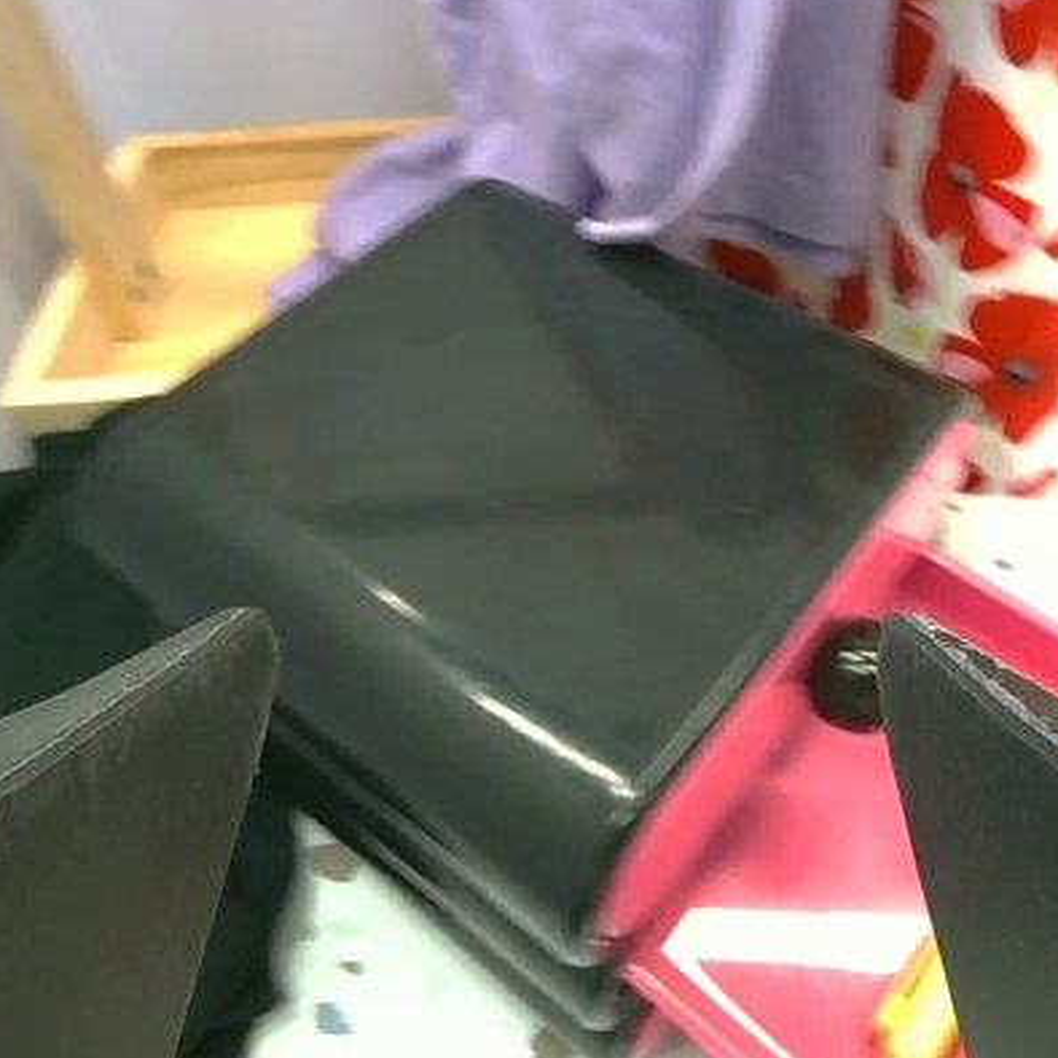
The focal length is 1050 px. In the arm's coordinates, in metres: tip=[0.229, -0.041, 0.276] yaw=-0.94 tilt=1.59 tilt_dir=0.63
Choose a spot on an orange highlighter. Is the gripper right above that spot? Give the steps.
Orange highlighter: pixel (917, 1032)
Spot straight below the gripper: (617, 910)
Gap right in the picture: about 0.074 m
Gap up in the picture: about -0.008 m
Picture right, in the arm's axes = (cos(yaw), sin(yaw)) = (cos(-0.94), sin(-0.94)) = (0.590, -0.808)
Picture up, in the arm's axes = (-sin(yaw), cos(yaw)) = (0.808, 0.590)
Move = gap right * picture right + gap up * picture up = 0.074 * (0.590, -0.808) + (-0.008) * (0.808, 0.590) = (0.037, -0.065) m
New position = tip + move = (0.229, -0.041) + (0.037, -0.065) = (0.266, -0.106) m
Distance to move = sqrt(0.037^2 + (-0.065)^2) = 0.075 m
Lined up (within 0.02 m)? 0.075 >= 0.02, so no
